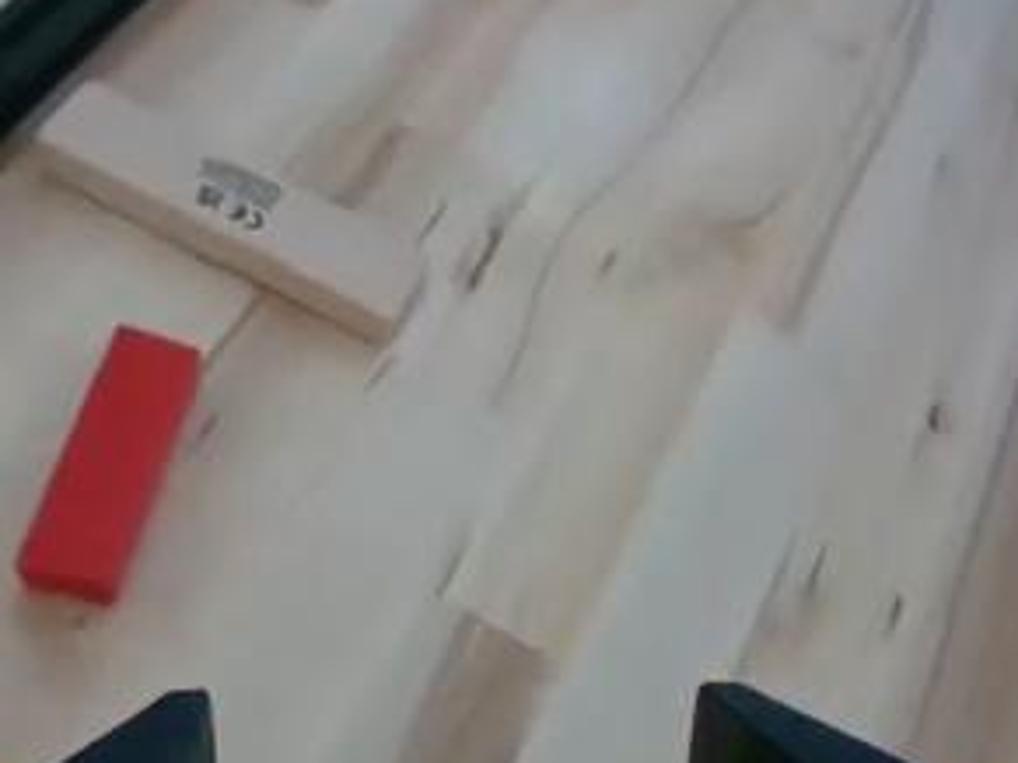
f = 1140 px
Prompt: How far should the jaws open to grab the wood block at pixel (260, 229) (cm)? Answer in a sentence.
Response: For the wood block at pixel (260, 229), the width is 3.1 cm.

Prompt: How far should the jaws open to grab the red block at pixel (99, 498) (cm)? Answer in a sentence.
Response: For the red block at pixel (99, 498), the width is 2.6 cm.

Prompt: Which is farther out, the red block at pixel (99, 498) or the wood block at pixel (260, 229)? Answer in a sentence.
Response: Of the red block at pixel (99, 498) and the wood block at pixel (260, 229), the one with the larger depth is the wood block.

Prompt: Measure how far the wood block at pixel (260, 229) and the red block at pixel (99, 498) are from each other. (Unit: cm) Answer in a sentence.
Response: The segment joining the wood block at pixel (260, 229) and the red block at pixel (99, 498) has a length of 10.3 cm.

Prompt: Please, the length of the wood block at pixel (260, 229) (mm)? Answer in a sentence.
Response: The maximum extent of the wood block at pixel (260, 229) is roughly 122 mm.

